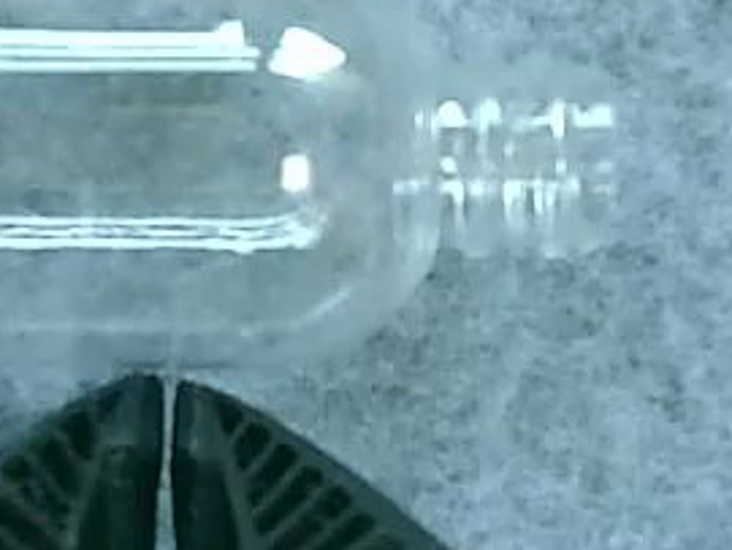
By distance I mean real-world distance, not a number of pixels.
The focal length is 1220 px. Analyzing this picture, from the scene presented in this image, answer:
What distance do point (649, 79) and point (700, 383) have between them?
3.4 centimetres

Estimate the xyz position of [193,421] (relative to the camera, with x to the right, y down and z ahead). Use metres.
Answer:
(-0.017, 0.014, 0.121)

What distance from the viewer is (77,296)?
5.24 inches

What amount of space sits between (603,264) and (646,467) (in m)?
0.02

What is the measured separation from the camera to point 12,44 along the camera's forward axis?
13.1cm

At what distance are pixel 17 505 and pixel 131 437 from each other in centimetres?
1.3

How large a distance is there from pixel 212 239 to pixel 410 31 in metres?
0.03

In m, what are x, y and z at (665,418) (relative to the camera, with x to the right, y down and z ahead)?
(0.032, 0.015, 0.137)

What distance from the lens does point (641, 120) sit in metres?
0.14

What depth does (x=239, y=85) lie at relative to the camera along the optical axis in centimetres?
13.3

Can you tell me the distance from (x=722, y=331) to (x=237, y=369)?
0.05m

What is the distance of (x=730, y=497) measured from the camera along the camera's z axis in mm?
137

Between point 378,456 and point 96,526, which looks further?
point 378,456

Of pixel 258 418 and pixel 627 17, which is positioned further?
pixel 627 17

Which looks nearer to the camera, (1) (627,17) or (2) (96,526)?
(2) (96,526)

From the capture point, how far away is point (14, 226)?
0.13m

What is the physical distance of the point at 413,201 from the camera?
0.14 m

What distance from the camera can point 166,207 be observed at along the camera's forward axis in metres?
0.13

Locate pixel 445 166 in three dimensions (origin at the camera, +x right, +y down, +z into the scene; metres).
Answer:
(0.009, -0.012, 0.138)

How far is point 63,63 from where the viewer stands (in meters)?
0.13
